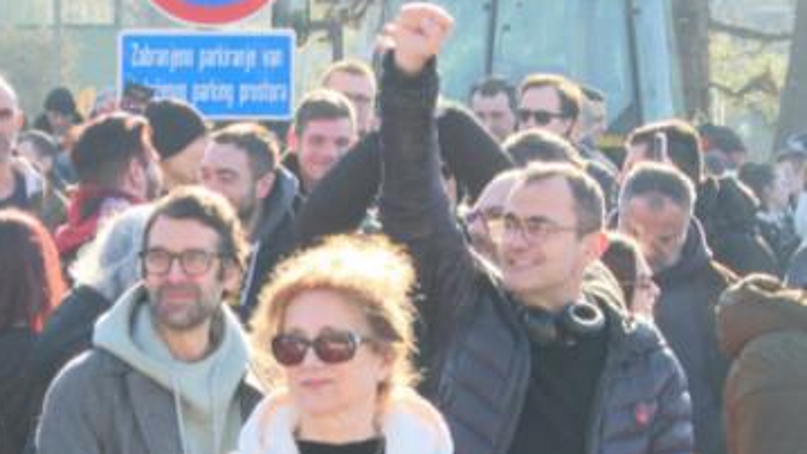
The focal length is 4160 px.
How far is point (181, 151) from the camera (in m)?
15.076
